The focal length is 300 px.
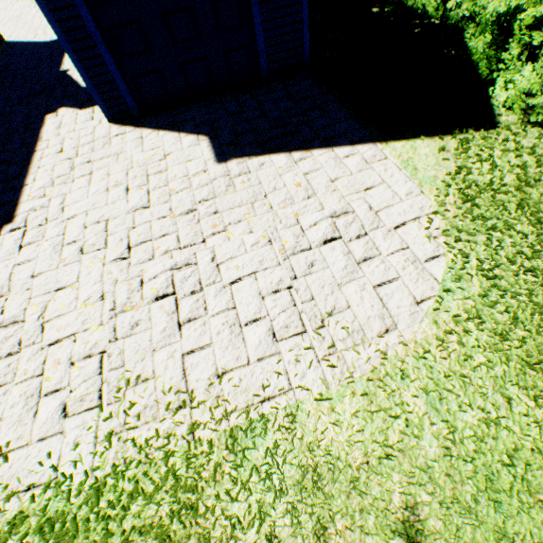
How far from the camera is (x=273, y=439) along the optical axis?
310 centimetres

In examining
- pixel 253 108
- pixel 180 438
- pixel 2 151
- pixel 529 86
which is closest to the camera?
pixel 180 438

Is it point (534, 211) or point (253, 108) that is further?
point (253, 108)

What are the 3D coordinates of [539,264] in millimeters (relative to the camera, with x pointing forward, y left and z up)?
(3667, -3310, 92)

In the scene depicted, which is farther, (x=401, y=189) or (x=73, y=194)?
(x=73, y=194)

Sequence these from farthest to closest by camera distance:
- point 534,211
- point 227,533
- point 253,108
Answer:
point 253,108
point 534,211
point 227,533

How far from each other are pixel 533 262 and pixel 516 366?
1.44 meters

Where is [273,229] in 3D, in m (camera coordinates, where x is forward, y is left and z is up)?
(4.68, -0.04, 0.66)

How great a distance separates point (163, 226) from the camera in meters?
5.06

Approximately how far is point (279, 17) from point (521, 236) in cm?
669

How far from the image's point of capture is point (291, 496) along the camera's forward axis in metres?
2.82

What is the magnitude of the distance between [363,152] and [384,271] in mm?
2593

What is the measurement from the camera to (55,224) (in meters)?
5.48

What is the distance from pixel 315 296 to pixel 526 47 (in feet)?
19.7

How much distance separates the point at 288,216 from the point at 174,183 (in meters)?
2.41

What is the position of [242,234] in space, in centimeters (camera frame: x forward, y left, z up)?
(470, 44, 59)

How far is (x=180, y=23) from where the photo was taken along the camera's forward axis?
628 centimetres

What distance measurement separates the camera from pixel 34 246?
523 centimetres

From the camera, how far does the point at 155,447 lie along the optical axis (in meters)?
3.18

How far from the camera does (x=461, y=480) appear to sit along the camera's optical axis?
2705 mm

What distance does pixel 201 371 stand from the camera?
359 cm

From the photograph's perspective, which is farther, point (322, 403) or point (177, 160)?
point (177, 160)

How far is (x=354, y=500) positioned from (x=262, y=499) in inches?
32.4
